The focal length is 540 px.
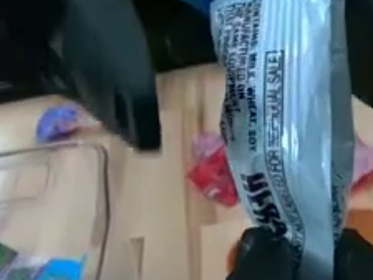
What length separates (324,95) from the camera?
8.6 centimetres

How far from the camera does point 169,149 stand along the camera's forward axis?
50.7cm

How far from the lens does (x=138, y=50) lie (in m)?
0.09

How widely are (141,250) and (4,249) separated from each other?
94 mm

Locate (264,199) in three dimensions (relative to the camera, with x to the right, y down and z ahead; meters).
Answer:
(0.014, 0.011, 0.094)

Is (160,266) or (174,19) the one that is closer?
(174,19)

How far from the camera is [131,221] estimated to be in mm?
435

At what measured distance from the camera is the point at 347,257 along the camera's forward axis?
0.09 meters

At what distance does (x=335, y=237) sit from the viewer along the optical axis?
90 mm

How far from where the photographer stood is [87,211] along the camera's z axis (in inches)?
18.10

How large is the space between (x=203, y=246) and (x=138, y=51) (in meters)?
0.32

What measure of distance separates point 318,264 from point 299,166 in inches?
0.72

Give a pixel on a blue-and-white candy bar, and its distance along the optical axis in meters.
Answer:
[285,90], 0.088 meters

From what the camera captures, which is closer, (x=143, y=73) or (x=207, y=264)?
(x=143, y=73)

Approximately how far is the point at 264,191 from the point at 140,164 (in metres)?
0.41

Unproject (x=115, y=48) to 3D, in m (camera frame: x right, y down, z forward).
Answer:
(-0.012, -0.015, 0.093)

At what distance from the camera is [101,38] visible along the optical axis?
95 millimetres

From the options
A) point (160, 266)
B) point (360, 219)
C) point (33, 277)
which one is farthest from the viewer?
point (160, 266)
